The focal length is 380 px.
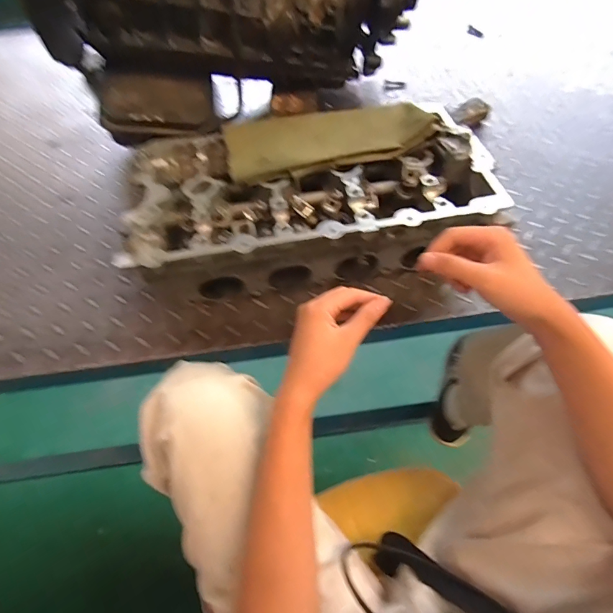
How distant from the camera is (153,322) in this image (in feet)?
1.724

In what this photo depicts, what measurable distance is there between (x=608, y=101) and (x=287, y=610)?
1.026 metres

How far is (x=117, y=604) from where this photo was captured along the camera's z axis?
933mm

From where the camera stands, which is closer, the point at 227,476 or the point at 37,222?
the point at 227,476

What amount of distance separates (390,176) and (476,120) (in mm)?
372

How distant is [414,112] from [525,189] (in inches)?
10.35

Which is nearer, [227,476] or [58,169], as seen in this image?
[227,476]

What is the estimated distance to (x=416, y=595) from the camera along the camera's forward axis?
0.418 m

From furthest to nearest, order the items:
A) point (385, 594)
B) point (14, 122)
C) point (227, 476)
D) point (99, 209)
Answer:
point (14, 122) → point (99, 209) → point (385, 594) → point (227, 476)

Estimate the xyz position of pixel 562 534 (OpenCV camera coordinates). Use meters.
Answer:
(0.254, 0.227, 0.380)

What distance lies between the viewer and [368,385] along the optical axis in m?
1.192

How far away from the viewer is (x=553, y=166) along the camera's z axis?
67.7cm

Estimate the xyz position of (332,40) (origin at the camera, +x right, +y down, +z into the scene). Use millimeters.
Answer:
(47, -486, 698)

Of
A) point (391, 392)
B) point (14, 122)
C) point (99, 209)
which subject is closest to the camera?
point (99, 209)

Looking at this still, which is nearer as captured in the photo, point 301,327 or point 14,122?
point 301,327

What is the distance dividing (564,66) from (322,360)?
0.981 meters

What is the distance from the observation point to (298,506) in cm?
34.1

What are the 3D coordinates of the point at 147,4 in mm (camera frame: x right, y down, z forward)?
(-257, -488, 618)

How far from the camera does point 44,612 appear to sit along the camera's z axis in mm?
888

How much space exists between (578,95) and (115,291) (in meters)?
0.983

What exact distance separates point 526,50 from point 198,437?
109.8 cm

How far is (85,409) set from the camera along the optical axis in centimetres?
106.0

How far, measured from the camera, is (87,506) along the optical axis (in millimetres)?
1001
